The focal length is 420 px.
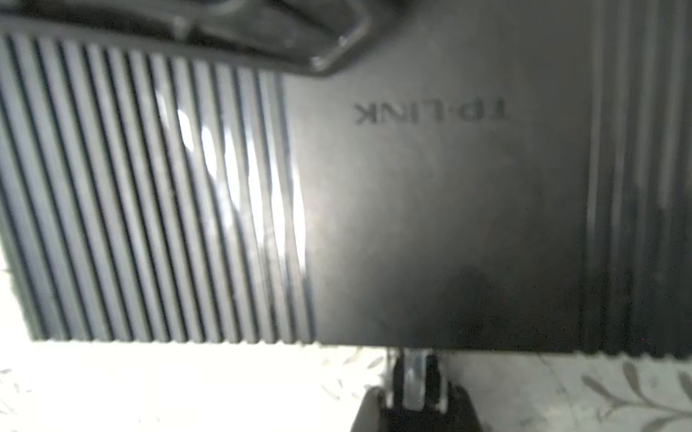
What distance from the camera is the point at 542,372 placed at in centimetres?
8.8

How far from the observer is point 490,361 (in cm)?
9.1

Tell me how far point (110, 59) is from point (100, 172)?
15 mm

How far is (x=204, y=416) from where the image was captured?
0.393 feet

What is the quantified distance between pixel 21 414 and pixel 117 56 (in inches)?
4.58

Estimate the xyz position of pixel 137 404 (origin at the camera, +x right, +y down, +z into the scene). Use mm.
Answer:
(-52, 45, 125)

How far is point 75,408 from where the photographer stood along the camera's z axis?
13.2 cm

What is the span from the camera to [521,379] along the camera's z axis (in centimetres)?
9.0

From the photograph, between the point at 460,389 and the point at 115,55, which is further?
the point at 460,389

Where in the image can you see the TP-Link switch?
(457,207)

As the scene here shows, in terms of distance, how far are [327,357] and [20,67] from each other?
0.075 m

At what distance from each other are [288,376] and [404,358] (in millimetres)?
38

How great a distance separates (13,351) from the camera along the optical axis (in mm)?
131

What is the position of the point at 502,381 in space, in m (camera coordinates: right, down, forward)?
(0.035, 0.034, 0.092)

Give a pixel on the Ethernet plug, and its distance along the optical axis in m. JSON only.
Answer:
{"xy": [412, 376], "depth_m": 0.083}

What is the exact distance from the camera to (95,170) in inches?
2.71

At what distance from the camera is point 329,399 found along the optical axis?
0.107 meters
